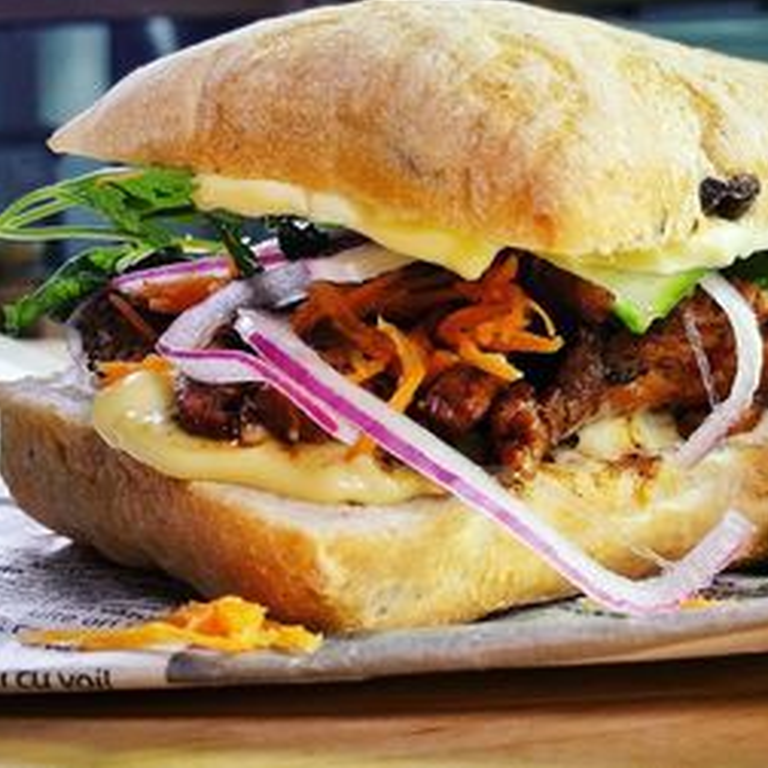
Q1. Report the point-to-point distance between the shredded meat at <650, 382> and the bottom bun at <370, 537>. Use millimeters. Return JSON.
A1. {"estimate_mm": 60}

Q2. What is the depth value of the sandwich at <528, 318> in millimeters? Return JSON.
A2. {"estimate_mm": 421}

